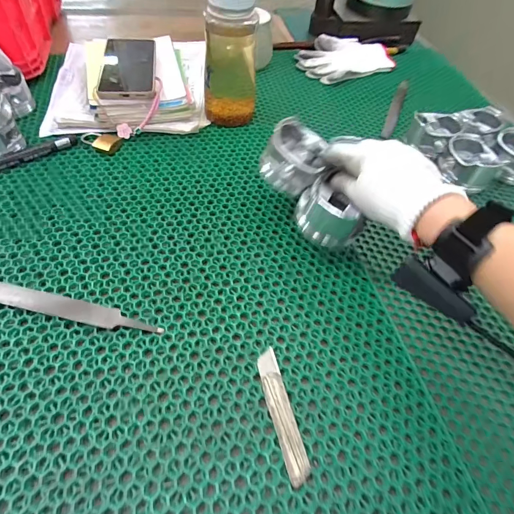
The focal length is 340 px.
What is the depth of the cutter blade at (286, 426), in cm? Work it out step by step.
Edges: (262, 353), (303, 483)
Actual size across the view ≈ 11.4 cm
Apparent size = √((303 - 262)² + (483 - 353)²) = 136 px
Depth = focal length · actual size / apparent size = 340 · 11.4 / 136 = 28.5 cm
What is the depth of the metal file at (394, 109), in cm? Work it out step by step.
Edges: (405, 80), (385, 139)
Actual size across the view ≈ 11.4 cm
Apparent size = √((405 - 385)² + (139 - 80)²) = 62 px
Depth = focal length · actual size / apparent size = 340 · 11.4 / 62 = 62.5 cm
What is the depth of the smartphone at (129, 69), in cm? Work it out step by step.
Edges: (125, 38), (125, 99)
Actual size across the view ≈ 9.3 cm
Apparent size = 99 - 38 = 61 px
Depth = focal length · actual size / apparent size = 340 · 9.3 / 61 = 51.8 cm
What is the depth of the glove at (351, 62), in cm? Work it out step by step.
Edges: (295, 67), (385, 47)
Actual size across the view ≈ 18.9 cm
Apparent size = √((385 - 295)² + (67 - 47)²) = 92 px
Depth = focal length · actual size / apparent size = 340 · 18.9 / 92 = 69.8 cm
